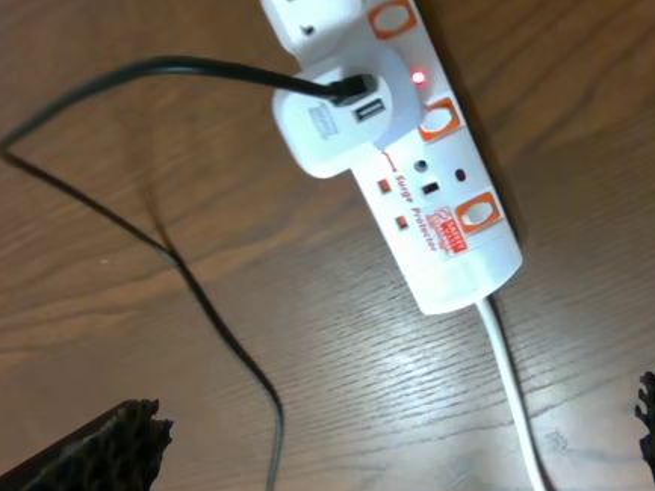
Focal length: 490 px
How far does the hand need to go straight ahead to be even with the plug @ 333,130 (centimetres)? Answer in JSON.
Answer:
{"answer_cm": 15.9}
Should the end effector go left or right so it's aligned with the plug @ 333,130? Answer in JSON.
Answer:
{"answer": "left"}
